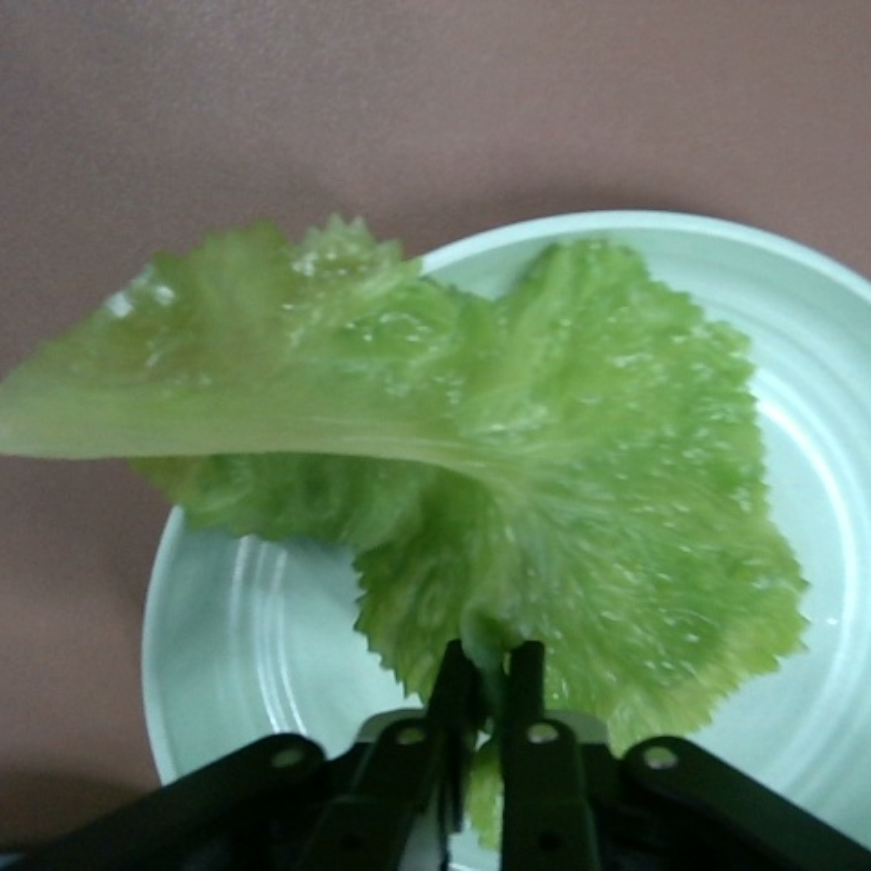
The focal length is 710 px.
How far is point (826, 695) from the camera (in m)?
0.189
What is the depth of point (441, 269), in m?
0.143
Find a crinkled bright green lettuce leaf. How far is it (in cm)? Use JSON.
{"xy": [534, 461], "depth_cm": 14.8}
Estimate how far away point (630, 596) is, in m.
0.154
